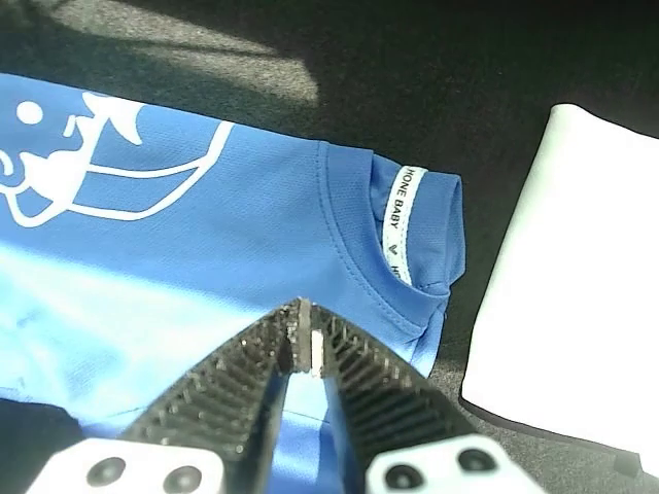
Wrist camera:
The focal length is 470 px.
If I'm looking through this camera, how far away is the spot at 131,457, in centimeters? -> 7.5 cm
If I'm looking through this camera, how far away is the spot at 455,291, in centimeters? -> 23.6 cm
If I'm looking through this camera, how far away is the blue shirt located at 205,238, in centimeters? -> 21.5 cm
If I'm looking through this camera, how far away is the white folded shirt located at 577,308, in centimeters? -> 21.9 cm
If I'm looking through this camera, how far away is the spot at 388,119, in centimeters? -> 22.8 cm
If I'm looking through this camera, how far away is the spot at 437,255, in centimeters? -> 21.0 cm
